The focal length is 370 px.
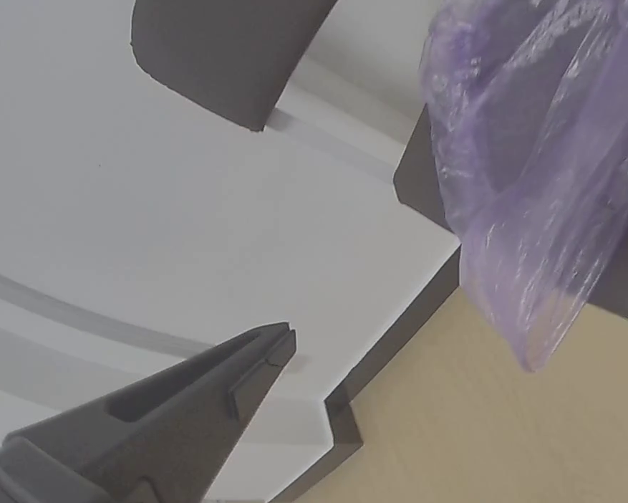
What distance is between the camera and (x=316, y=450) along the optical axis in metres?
1.06

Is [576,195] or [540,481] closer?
[576,195]

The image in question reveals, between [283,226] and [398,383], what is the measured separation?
1.861 feet

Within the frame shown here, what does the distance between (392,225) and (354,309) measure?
0.24m

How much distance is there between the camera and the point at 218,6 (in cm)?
35.1

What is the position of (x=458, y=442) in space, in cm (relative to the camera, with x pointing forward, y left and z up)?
(77.5, -28.4, -44.0)

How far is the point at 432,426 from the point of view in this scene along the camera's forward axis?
85.7 cm

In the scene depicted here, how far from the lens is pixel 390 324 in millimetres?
939

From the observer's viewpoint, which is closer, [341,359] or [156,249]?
[156,249]

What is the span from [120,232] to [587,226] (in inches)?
27.79

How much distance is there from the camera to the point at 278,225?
697 millimetres

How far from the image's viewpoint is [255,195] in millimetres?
651

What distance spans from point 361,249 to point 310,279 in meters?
0.12

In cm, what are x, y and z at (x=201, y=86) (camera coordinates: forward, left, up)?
(38.1, 12.8, 16.4)

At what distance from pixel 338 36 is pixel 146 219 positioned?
0.53m

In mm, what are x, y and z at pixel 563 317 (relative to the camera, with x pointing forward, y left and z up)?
(202, -150, -50)

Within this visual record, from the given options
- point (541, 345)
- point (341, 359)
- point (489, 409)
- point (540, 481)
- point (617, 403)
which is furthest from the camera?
point (341, 359)

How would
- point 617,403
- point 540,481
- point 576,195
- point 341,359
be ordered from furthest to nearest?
point 341,359, point 540,481, point 617,403, point 576,195

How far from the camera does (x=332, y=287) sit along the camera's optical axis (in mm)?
821

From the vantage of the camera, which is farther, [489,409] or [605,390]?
[489,409]

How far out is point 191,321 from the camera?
2.766ft

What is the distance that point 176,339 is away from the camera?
881 millimetres

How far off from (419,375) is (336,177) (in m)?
0.57
